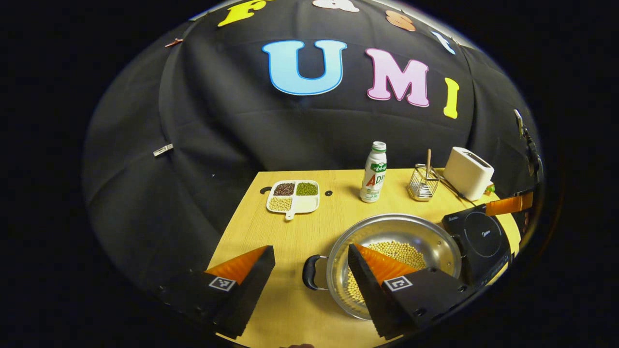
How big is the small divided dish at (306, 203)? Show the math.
Actual size ≈ 16.3 cm
Edges: (267, 200), (319, 200)
Apparent size = 319 - 267 = 52 px
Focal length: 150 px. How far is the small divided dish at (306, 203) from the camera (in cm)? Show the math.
Depth = focal length * actual size / apparent size = 150 * 16.3 / 52 = 47.0 cm
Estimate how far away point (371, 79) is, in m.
0.52
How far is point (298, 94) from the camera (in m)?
0.55
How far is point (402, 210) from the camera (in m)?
0.40
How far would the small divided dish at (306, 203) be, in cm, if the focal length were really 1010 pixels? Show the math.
Depth = focal length * actual size / apparent size = 1010 * 16.3 / 52 = 316.6 cm
